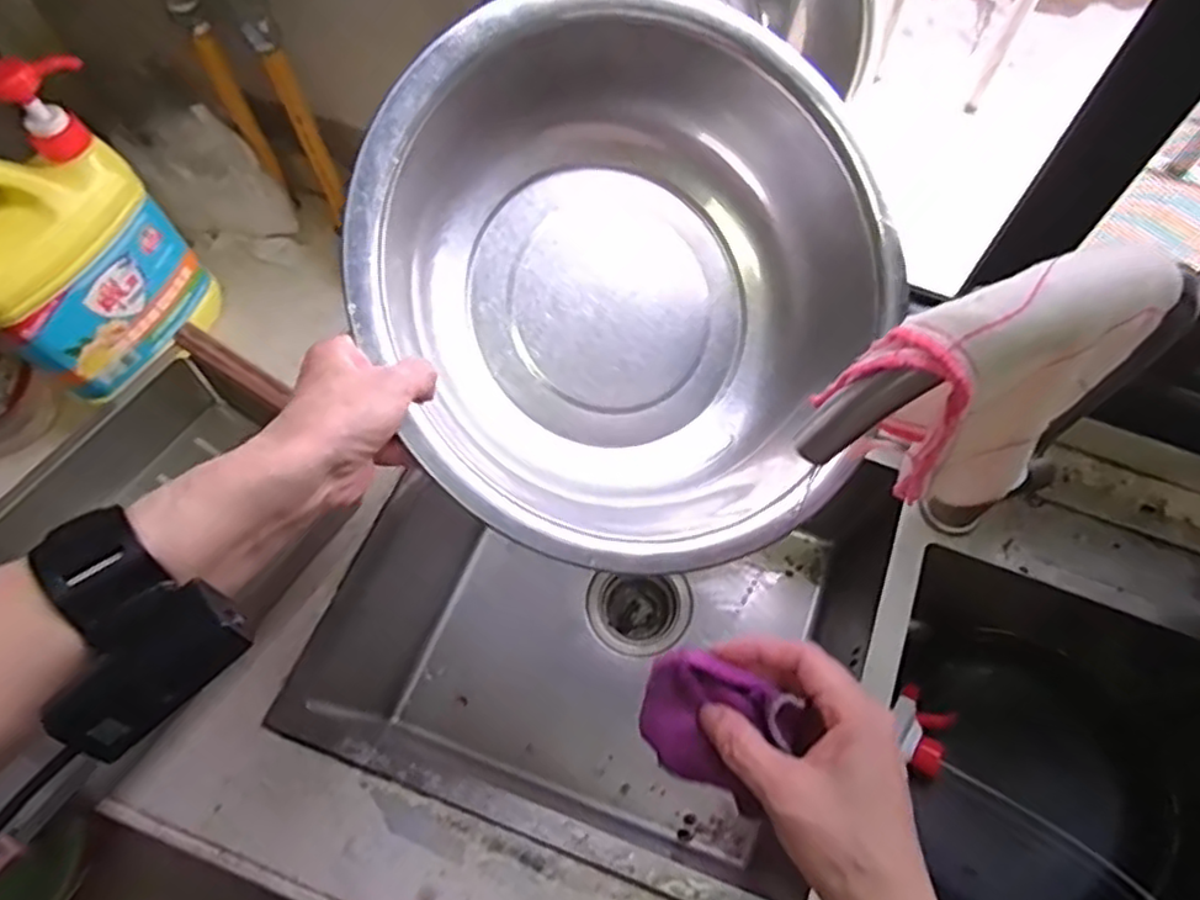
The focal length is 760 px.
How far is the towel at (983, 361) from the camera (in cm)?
35.4
